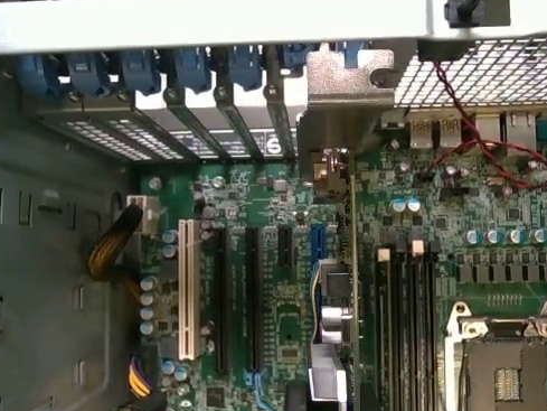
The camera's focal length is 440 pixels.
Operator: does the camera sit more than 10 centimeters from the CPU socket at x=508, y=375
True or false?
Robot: true
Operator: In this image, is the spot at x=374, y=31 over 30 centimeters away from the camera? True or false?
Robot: false
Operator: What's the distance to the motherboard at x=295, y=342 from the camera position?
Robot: 27.5 centimeters
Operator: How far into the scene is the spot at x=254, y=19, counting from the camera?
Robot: 13.9 centimeters
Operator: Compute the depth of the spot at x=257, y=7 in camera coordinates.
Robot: 13.8 centimeters
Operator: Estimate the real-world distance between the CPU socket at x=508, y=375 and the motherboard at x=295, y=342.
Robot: 13.3 centimeters
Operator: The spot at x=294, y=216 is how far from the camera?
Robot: 28.3 centimeters
